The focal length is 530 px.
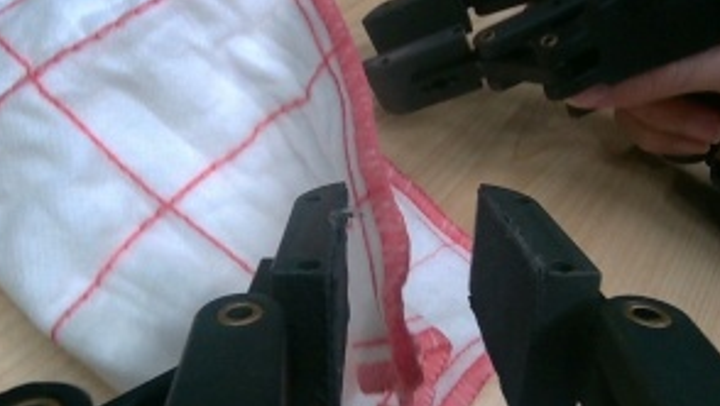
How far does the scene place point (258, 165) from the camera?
169mm

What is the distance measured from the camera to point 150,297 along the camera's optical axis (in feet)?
0.477

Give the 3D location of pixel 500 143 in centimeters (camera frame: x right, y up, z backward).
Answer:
(6.3, 2.7, -23.8)

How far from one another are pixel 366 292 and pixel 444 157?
0.369 ft

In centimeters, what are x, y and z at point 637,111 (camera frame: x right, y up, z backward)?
(10.7, 3.5, -20.4)

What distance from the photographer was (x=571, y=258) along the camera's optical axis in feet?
0.256

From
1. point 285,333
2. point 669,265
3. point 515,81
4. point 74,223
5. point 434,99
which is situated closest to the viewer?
point 285,333

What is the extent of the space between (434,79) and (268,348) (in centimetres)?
14.6

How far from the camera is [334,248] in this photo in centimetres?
8.4

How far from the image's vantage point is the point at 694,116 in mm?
196

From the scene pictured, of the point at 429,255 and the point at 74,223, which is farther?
the point at 429,255

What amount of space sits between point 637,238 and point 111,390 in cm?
20.5

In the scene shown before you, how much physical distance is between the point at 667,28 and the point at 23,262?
0.638 feet

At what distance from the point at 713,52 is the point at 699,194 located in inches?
4.25

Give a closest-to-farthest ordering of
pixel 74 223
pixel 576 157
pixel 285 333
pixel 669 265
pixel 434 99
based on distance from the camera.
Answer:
pixel 285 333
pixel 74 223
pixel 434 99
pixel 669 265
pixel 576 157

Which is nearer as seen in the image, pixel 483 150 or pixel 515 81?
pixel 515 81

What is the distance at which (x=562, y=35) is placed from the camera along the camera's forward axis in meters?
0.160

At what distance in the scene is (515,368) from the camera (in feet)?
0.271

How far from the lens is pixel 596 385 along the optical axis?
0.073 meters

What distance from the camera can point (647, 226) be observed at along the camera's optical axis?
230mm

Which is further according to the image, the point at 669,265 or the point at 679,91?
the point at 669,265

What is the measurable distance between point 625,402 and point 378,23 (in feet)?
0.609

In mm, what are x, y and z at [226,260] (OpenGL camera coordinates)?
(-39, -17, -155)
